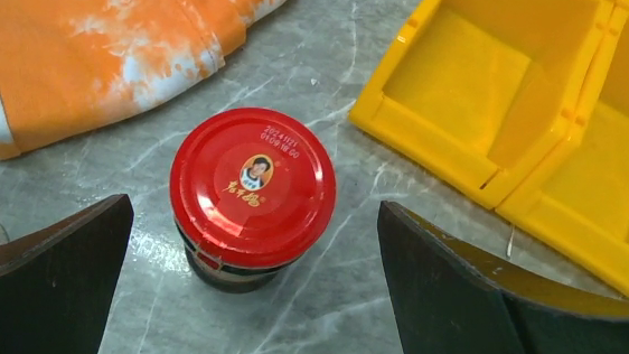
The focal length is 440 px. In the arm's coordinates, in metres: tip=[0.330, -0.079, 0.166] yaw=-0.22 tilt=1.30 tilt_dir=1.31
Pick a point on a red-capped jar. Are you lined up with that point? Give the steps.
Red-capped jar: at (252, 189)
Going straight down, the gripper lands at: (246, 224)
Offset right in the image ≈ 0.002 m
Offset up in the image ≈ 0.014 m
Image right, in the arm's axes = (cos(yaw), sin(yaw)) = (cos(-0.22), sin(-0.22)) = (0.976, -0.218)
Image up, in the arm's axes = (-sin(yaw), cos(yaw)) = (0.218, 0.976)
Move = offset right * image right + offset up * image up = 0.002 * (0.976, -0.218) + 0.014 * (0.218, 0.976) = (0.005, 0.013) m
Goal = tip + move = (0.330, -0.079) + (0.005, 0.013) = (0.335, -0.066) m
Length of the move = sqrt(0.005^2 + 0.013^2) = 0.014 m
Lined up (within 0.02 m)? 0.014 < 0.02, so yes
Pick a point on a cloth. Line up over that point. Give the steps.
Cloth: at (75, 5)
Going straight down, the gripper lands at: (246, 224)
Offset right in the image ≈ -0.119 m
Offset up in the image ≈ 0.181 m
Image right, in the arm's axes = (cos(yaw), sin(yaw)) = (cos(-0.22), sin(-0.22)) = (0.976, -0.218)
Image up, in the arm's axes = (-sin(yaw), cos(yaw)) = (0.218, 0.976)
Move = offset right * image right + offset up * image up = -0.119 * (0.976, -0.218) + 0.181 * (0.218, 0.976) = (-0.077, 0.203) m
Goal = tip + move = (0.330, -0.079) + (-0.077, 0.203) = (0.253, 0.124) m
Length of the move = sqrt((-0.077)^2 + 0.203^2) = 0.217 m
Lined up before the move (within 0.02 m)? 0.217 >= 0.02, so no
